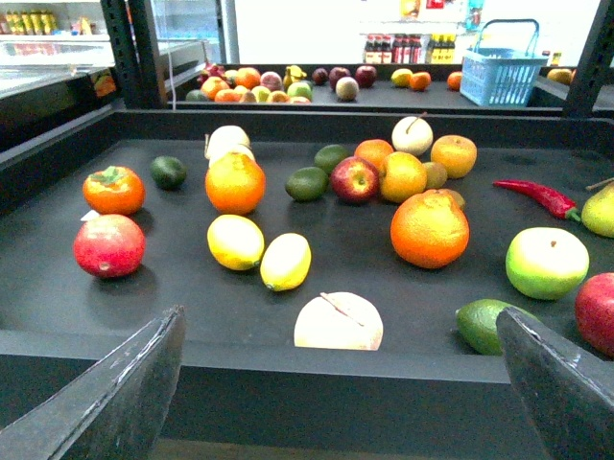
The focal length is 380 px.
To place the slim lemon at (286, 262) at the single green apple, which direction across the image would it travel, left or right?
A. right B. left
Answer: A
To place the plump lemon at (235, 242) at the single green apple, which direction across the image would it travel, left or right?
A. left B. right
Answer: B
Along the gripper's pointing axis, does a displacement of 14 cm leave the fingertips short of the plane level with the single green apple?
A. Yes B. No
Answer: A
